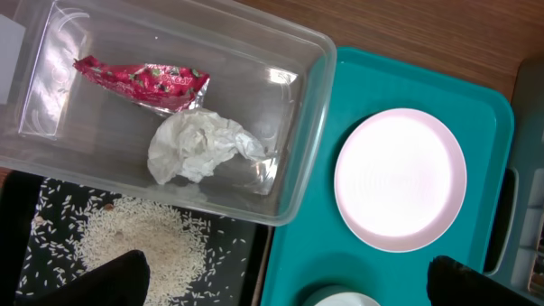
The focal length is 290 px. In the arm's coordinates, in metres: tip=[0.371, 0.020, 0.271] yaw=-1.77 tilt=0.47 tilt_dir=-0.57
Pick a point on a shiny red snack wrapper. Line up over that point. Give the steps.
Shiny red snack wrapper: pixel (139, 80)
Going straight down, the gripper lands at: (249, 186)
Gap right in the image: about -0.119 m
Gap up in the image: about 0.117 m
Image right, in the arm's axes = (cos(yaw), sin(yaw)) = (cos(-1.77), sin(-1.77)) = (-0.198, -0.980)
Image up, in the arm's axes = (-sin(yaw), cos(yaw)) = (0.980, -0.198)
Move = gap right * image right + gap up * image up = -0.119 * (-0.198, -0.980) + 0.117 * (0.980, -0.198) = (0.138, 0.093) m
New position = tip + move = (0.371, 0.020) + (0.138, 0.093) = (0.509, 0.113) m
Length of the move = sqrt(0.138^2 + 0.093^2) = 0.166 m
Lined up before moving (within 0.02 m)? 0.166 >= 0.02, so no
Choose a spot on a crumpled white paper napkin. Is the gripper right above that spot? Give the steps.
Crumpled white paper napkin: pixel (200, 144)
Going straight down, the gripper lands at: (249, 186)
Gap right in the image: about -0.056 m
Gap up in the image: about 0.050 m
Image right, in the arm's axes = (cos(yaw), sin(yaw)) = (cos(-1.77), sin(-1.77)) = (-0.198, -0.980)
Image up, in the arm's axes = (-sin(yaw), cos(yaw)) = (0.980, -0.198)
Move = gap right * image right + gap up * image up = -0.056 * (-0.198, -0.980) + 0.050 * (0.980, -0.198) = (0.060, 0.045) m
New position = tip + move = (0.371, 0.020) + (0.060, 0.045) = (0.431, 0.065) m
Length of the move = sqrt(0.060^2 + 0.045^2) = 0.075 m
Lined up (within 0.02 m)? 0.075 >= 0.02, so no
